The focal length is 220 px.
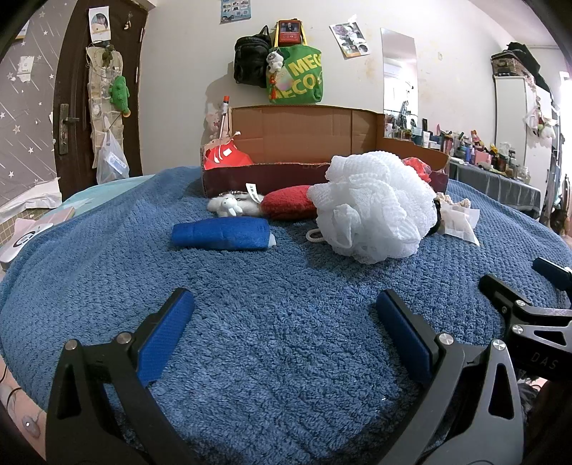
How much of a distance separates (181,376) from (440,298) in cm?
13.8

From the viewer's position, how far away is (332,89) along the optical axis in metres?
1.19

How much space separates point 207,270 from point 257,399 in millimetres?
87

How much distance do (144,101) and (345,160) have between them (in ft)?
5.58

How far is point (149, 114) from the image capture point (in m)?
1.22

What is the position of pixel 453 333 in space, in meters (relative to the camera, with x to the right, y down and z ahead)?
(0.086, 0.053, 0.077)

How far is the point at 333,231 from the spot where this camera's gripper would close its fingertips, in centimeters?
4.8

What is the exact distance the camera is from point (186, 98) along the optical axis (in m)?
1.19

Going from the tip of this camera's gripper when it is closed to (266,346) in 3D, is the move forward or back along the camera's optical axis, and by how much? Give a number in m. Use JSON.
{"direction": "back", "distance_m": 0.048}

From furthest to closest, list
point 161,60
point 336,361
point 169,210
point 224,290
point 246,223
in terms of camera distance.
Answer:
point 161,60 > point 169,210 > point 246,223 > point 224,290 > point 336,361

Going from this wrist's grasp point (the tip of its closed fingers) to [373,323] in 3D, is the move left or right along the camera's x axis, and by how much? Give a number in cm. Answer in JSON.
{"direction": "right", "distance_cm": 4.3}

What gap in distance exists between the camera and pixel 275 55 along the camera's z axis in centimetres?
93.4

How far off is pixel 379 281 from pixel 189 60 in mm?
1655

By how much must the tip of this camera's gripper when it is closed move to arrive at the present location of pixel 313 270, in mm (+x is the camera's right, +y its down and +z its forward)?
(19, -9, 4)

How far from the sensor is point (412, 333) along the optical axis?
68mm

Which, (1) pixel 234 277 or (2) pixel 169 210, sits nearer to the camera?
(1) pixel 234 277

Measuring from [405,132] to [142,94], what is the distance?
188.5cm

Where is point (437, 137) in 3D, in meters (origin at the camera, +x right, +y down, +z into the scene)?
(1.105, -0.655, 1.199)

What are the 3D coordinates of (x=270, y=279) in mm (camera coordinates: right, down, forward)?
(-8, 29, 126)

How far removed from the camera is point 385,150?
17.87 inches

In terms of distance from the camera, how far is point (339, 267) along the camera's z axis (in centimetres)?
13.6

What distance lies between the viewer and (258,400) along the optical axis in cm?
6.0

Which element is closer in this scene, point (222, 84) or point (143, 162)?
point (222, 84)

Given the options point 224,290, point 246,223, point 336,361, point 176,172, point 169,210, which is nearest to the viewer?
point 336,361

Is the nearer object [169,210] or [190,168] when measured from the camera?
[169,210]

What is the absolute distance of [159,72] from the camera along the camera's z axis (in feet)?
3.54

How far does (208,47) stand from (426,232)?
64.12 inches
